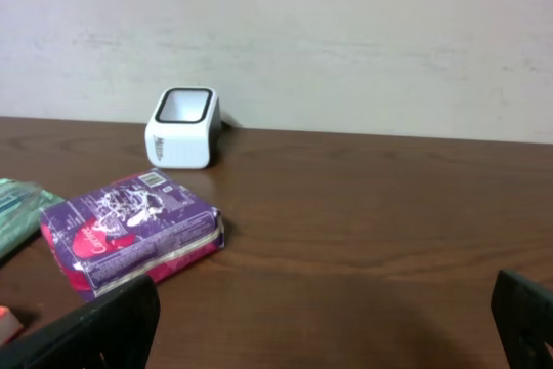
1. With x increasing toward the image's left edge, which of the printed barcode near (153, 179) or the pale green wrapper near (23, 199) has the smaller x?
the printed barcode
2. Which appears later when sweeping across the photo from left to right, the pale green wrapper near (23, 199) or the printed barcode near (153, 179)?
the printed barcode
